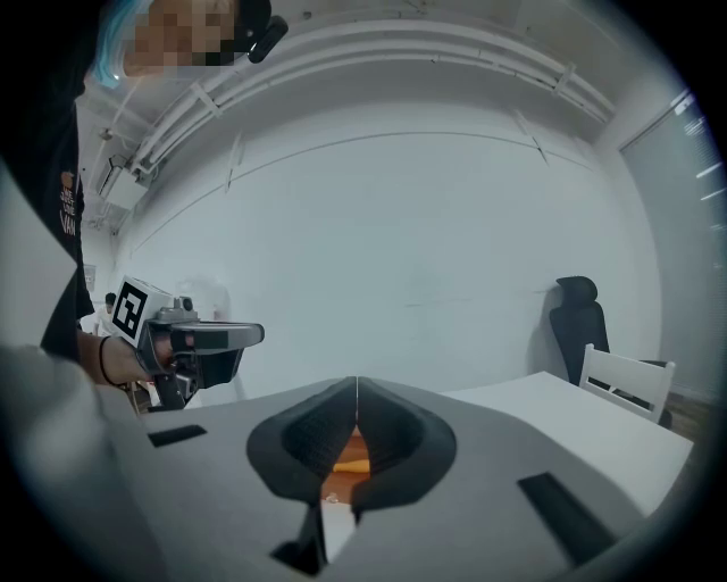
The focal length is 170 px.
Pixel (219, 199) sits 1.045 m from the camera.
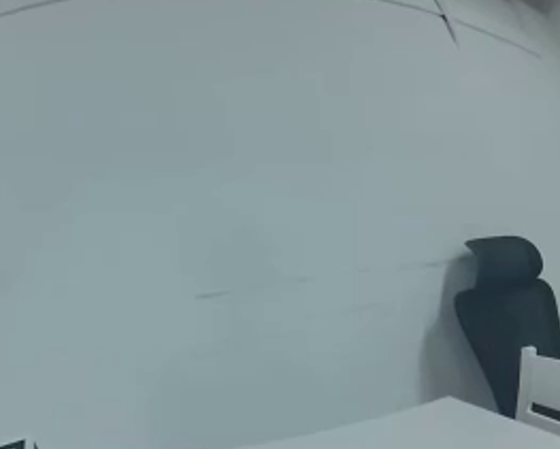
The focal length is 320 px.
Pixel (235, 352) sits 0.794 m from the camera.
